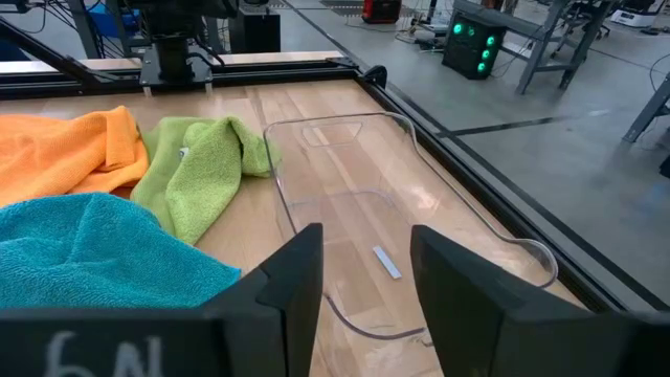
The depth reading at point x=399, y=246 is 15.1 inches.
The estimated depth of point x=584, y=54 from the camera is 125.6 inches.
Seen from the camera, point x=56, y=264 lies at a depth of 11.7 inches.
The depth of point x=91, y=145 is 16.4 inches.
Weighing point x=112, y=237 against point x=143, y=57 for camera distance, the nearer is point x=112, y=237.
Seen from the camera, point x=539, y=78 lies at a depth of 137.2 inches.
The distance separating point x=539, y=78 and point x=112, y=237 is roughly 161.4 inches.
